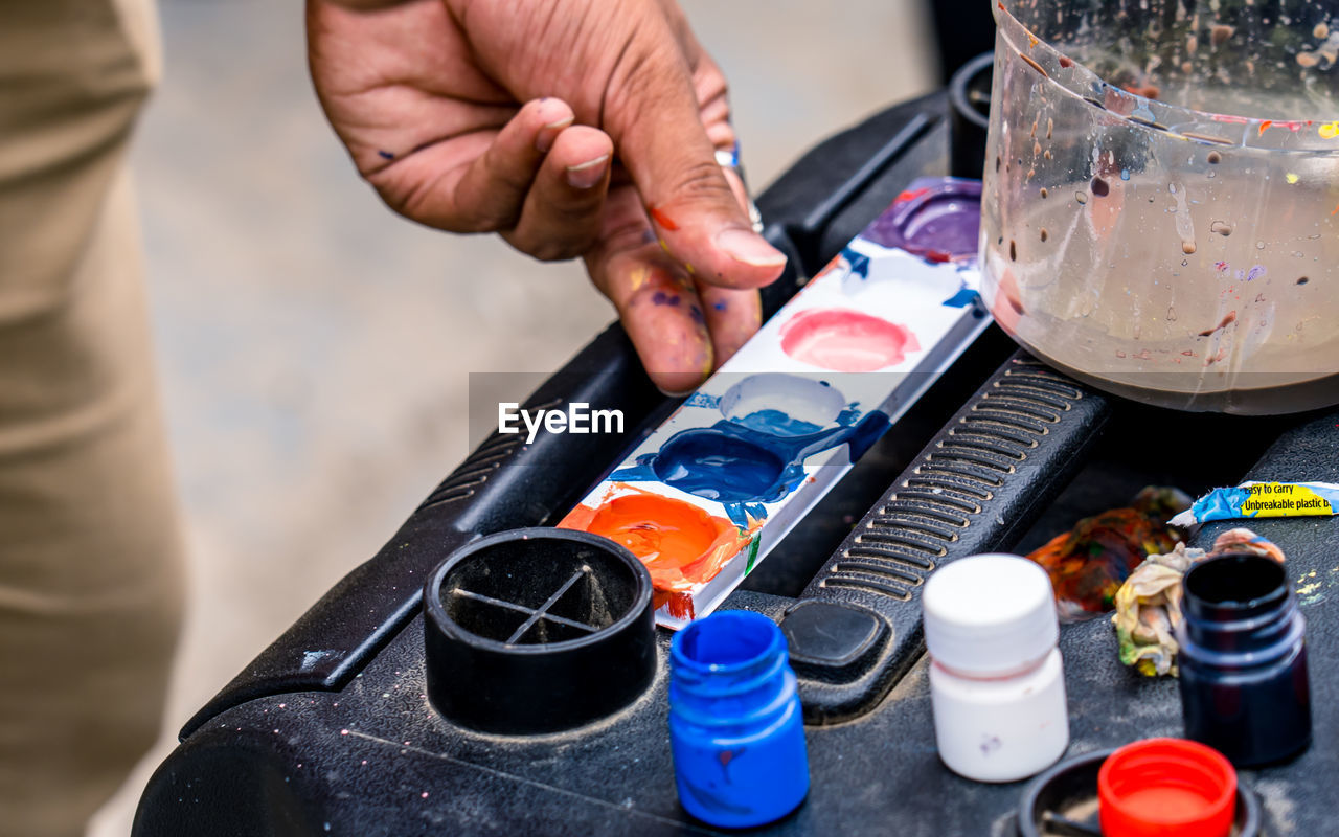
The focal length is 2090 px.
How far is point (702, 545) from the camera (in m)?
0.56
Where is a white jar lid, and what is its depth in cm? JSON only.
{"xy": [990, 613], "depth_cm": 44.9}
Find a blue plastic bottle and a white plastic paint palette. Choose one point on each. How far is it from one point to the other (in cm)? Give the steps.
Blue plastic bottle: at (736, 721), depth ≈ 45.7 cm
White plastic paint palette: at (789, 412), depth ≈ 61.1 cm
Offset in the image plane ≈ 7.1 cm
Depth offset = 61.1 - 45.7 = 15.4 cm
Total distance = √(offset in the image plane² + depth offset²) = √(7.1² + 15.4²) = 17.0 cm
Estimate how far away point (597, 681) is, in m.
0.50
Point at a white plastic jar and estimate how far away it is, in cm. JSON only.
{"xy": [994, 668], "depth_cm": 45.5}
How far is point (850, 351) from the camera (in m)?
0.64
